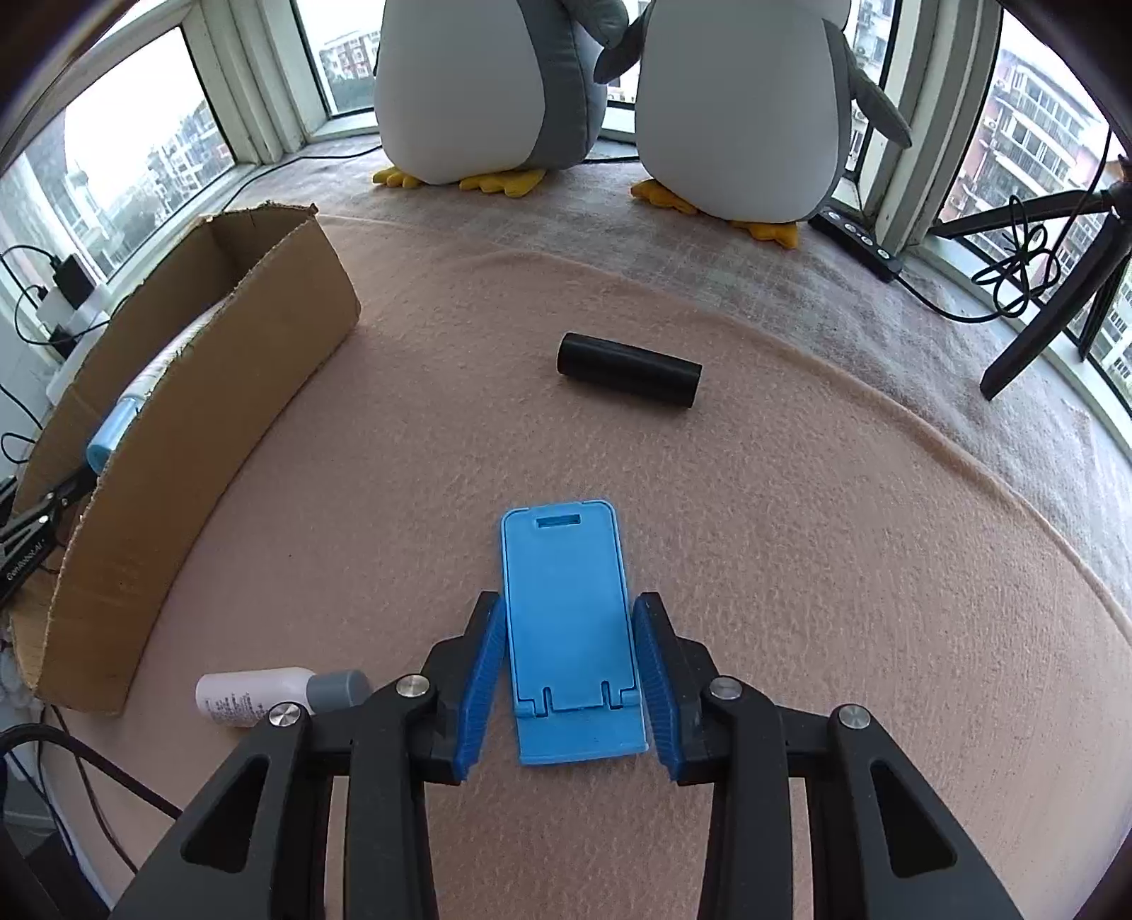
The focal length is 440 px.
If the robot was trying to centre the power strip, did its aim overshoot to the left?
yes
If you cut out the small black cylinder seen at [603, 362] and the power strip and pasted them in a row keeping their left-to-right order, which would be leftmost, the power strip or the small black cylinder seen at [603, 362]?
the small black cylinder
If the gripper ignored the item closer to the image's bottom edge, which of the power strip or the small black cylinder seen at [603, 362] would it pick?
the power strip
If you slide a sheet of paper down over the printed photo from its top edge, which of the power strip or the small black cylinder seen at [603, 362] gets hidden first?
the power strip
